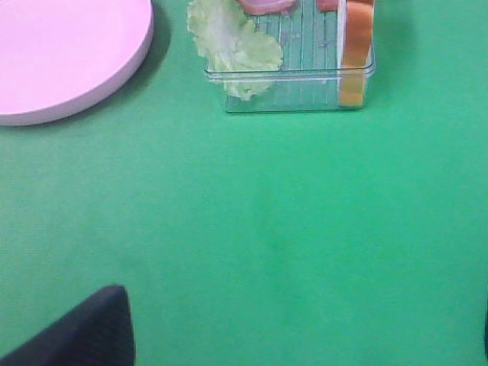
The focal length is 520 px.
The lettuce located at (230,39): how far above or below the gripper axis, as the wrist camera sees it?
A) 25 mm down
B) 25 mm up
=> B
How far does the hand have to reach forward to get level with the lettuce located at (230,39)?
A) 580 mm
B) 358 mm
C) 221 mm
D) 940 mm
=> B
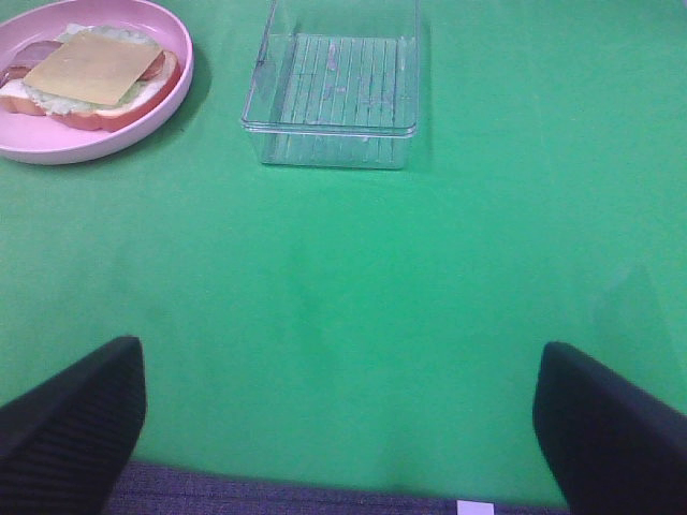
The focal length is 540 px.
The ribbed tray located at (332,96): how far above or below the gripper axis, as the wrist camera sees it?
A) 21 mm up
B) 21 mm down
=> A
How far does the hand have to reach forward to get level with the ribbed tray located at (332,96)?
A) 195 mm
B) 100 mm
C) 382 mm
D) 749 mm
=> C
